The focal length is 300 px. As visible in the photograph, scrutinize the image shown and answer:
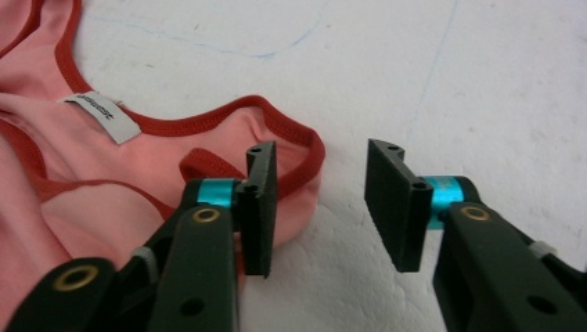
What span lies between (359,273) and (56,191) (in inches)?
5.06

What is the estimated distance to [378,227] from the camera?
3.89 inches

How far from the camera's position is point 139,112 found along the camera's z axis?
17.3cm

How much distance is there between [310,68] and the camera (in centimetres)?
16.8

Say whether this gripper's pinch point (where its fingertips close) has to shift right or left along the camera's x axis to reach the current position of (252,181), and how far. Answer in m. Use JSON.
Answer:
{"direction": "left", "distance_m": 0.020}

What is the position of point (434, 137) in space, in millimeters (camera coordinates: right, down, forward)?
(65, -13, 139)

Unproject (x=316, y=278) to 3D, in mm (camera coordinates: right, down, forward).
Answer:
(9, 46, 121)

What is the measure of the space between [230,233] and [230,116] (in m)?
0.097

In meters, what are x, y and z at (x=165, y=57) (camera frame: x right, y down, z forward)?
(-0.081, -0.068, 0.190)

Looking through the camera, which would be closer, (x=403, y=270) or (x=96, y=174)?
(x=403, y=270)

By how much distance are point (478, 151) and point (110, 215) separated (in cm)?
15.6

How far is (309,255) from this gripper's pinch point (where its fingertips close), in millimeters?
34

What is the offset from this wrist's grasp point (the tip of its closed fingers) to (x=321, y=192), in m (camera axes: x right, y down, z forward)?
(0.004, 0.005, 0.020)

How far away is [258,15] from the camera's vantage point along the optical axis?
192mm

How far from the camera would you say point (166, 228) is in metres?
0.072

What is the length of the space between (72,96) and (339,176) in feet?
0.513

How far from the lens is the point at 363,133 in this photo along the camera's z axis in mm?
146

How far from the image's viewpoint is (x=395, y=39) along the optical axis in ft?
0.548

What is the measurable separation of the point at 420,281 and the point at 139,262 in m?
0.099

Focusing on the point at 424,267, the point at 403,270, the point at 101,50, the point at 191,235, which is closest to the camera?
the point at 191,235

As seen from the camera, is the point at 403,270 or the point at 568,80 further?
the point at 568,80

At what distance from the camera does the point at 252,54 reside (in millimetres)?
179

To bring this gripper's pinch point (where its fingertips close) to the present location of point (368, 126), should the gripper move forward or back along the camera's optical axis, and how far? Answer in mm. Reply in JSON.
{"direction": "forward", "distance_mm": 34}

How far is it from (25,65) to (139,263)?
20.5 cm

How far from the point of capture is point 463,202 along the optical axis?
0.246 feet

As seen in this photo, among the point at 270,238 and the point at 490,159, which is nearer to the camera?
the point at 270,238

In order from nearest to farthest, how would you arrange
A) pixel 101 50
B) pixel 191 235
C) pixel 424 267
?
pixel 191 235 → pixel 424 267 → pixel 101 50
